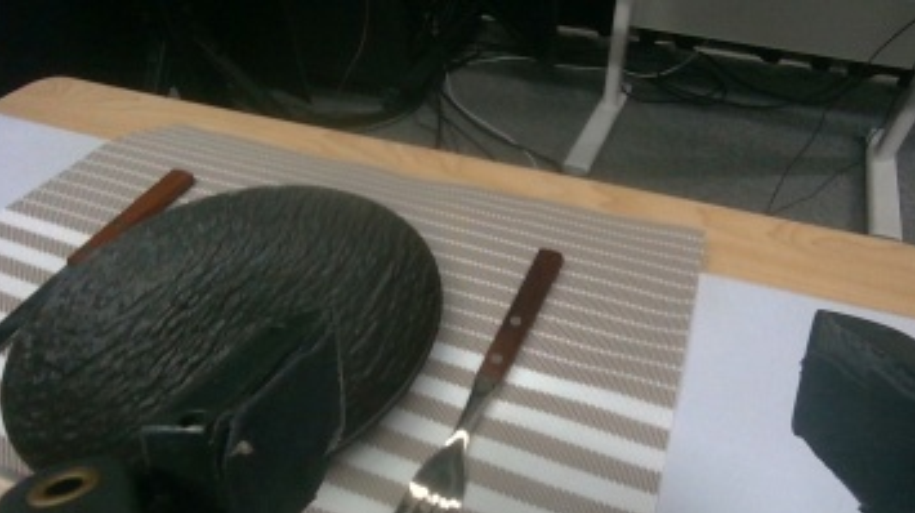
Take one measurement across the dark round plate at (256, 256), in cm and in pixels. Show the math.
Actual span ≈ 20.7 cm
Opposite edges: (18, 336), (440, 307)
Span in the image = √((440 − 18)² + (336 − 307)²) = 423 px
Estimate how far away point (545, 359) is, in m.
0.295
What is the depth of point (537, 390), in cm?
28.1
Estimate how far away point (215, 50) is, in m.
1.352
